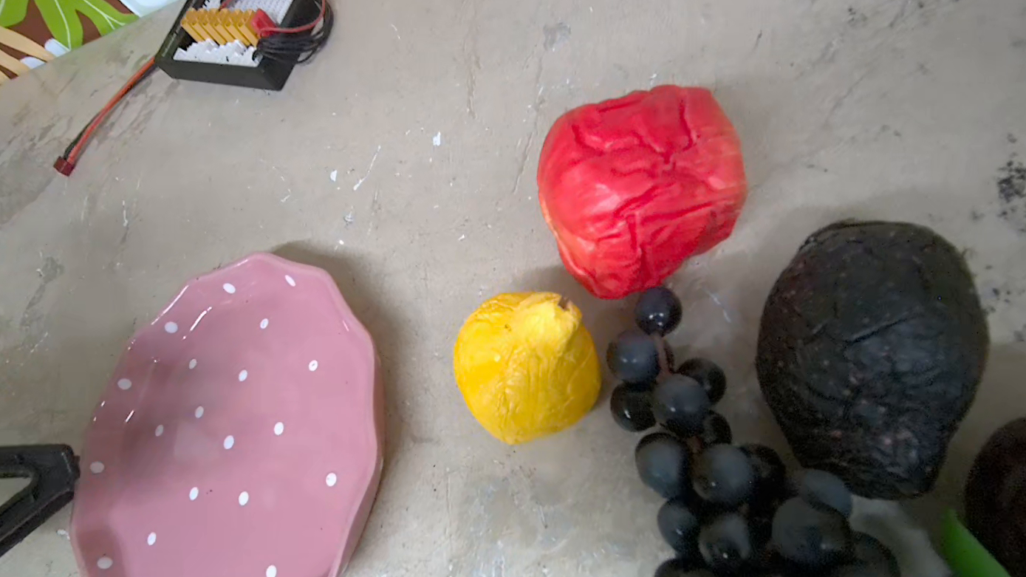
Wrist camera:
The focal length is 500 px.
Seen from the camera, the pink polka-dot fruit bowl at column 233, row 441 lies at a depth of 266 mm.
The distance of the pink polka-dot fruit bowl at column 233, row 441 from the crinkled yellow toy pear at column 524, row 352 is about 179 mm.
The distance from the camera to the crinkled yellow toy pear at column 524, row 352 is 176 mm.
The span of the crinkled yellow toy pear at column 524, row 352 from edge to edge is 53 mm.
